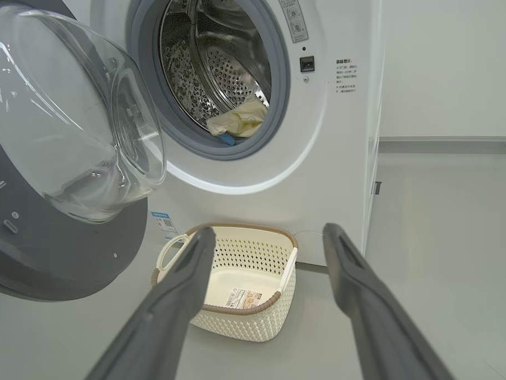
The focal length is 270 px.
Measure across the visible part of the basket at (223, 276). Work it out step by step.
Physical span ≈ 23.3 cm
Opposite edges: (214, 332), (232, 223)
Span in pixels = √((232 − 214)² + (332 − 223)²) = 110 px
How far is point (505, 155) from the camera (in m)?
0.889
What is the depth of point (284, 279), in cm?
45.0
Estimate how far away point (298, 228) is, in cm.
57.4
